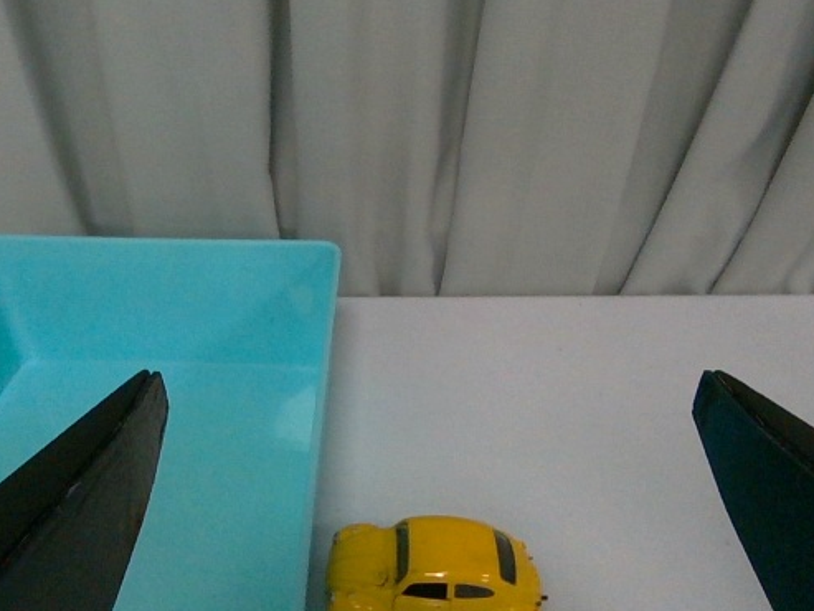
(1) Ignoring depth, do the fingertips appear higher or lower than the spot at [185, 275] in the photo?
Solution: Lower.
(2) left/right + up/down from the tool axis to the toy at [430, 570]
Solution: Right: 22 millimetres / down: 205 millimetres.
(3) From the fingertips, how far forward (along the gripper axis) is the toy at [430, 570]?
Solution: 101 millimetres.
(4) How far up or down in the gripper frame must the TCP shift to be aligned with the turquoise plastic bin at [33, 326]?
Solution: Down: 214 millimetres.
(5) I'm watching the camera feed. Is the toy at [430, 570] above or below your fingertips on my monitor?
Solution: Below.
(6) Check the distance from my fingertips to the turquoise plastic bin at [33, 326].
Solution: 432 millimetres.
